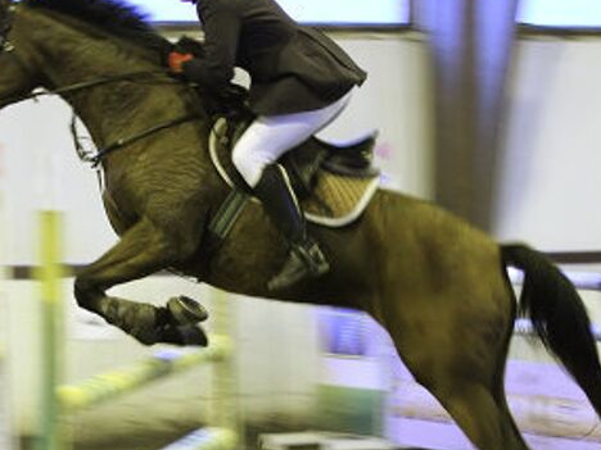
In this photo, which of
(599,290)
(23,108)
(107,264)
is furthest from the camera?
(23,108)

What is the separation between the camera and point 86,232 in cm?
1991

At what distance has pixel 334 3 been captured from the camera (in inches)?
818

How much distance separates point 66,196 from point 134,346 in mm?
1825

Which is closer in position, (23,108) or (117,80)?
(117,80)

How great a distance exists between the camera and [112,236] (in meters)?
20.0

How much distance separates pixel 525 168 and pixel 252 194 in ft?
37.0

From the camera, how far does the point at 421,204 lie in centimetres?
1088

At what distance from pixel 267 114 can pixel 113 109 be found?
0.69 meters

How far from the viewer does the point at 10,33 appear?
11.1 meters

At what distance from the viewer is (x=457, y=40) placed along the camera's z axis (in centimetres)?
1969

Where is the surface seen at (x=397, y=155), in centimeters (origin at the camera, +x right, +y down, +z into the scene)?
(64, -46, 2088)

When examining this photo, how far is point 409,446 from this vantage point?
1779 centimetres

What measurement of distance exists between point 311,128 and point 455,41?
9219mm

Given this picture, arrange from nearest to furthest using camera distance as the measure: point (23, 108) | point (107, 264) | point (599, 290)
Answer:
point (107, 264) → point (599, 290) → point (23, 108)

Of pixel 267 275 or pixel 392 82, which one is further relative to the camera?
pixel 392 82

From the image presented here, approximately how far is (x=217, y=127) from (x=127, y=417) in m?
7.80

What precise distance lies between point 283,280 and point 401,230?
50 centimetres

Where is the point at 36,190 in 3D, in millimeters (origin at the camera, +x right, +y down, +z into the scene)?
(-1613, -212, 19391)

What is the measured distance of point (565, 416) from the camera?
1601 cm

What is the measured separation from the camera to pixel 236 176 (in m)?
10.5

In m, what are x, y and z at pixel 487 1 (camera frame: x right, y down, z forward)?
(1.14, -1.36, 19.41)

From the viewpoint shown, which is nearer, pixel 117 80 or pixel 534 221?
pixel 117 80
